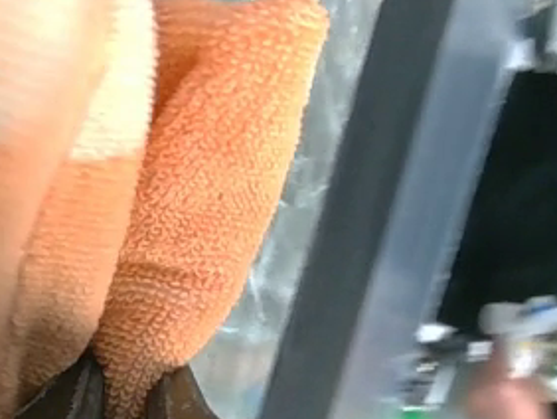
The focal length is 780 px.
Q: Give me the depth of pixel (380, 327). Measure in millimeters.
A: ~493mm
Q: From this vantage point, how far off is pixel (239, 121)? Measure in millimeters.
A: ~117mm
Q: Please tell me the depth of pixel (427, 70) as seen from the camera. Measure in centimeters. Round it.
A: ~39cm
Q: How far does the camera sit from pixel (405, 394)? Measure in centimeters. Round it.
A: ~80cm
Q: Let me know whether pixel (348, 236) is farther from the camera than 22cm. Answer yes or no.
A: yes
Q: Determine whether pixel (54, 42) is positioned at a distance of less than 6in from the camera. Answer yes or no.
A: yes
